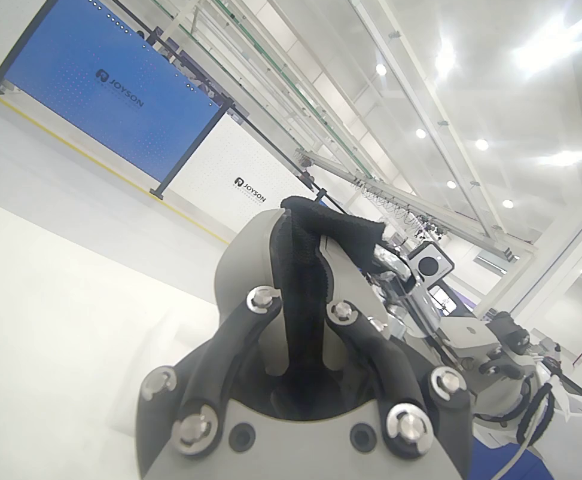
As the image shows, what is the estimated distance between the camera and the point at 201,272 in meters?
2.250

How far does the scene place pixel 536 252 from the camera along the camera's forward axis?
398.1 cm

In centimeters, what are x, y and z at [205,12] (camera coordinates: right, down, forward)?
(-152.5, -403.5, 497.1)

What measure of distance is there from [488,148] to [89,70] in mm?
5360

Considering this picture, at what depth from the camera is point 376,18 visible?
11.892 ft

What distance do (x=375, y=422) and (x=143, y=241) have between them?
2222mm

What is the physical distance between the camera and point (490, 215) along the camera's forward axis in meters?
5.187

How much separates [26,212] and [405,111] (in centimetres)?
530.4

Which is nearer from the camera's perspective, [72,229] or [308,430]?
[308,430]

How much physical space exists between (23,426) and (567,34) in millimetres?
4765

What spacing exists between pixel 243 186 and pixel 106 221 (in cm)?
147.9

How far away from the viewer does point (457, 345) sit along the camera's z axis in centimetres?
14.6

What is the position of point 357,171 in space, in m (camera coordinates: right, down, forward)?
(1.484, -1.537, 6.331)

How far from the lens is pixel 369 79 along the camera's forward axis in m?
4.830

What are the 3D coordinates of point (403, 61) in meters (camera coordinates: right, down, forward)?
(1.624, -2.584, 3.980)

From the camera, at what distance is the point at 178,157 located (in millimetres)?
2846

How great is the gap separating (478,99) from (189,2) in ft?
16.075

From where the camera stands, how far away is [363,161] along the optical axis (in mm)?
6206

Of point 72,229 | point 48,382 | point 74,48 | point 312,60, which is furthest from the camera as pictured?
point 312,60

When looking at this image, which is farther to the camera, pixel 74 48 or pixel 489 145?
pixel 489 145

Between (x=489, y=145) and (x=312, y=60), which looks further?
(x=312, y=60)

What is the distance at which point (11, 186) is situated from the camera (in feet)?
4.920

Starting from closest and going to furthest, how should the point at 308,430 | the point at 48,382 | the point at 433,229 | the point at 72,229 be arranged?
the point at 308,430 → the point at 48,382 → the point at 72,229 → the point at 433,229
